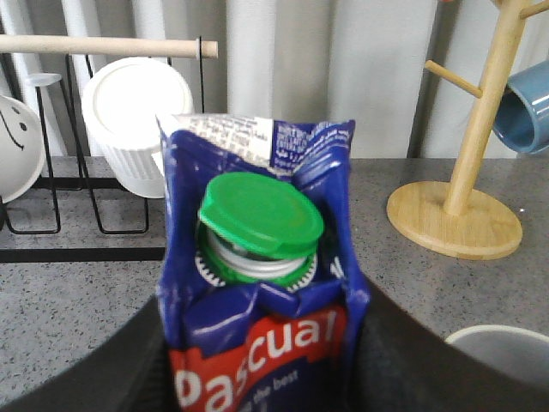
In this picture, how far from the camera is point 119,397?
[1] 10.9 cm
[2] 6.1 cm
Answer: [2] 6.1 cm
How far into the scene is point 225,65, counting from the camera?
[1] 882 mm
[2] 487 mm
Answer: [2] 487 mm
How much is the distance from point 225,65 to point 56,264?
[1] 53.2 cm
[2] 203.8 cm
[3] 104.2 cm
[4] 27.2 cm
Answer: [4] 27.2 cm
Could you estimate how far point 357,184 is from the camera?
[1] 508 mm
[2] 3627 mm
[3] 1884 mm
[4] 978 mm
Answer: [1] 508 mm
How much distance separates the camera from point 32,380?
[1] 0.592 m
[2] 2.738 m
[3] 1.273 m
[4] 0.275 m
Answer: [4] 0.275 m
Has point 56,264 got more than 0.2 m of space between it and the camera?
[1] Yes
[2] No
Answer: [1] Yes
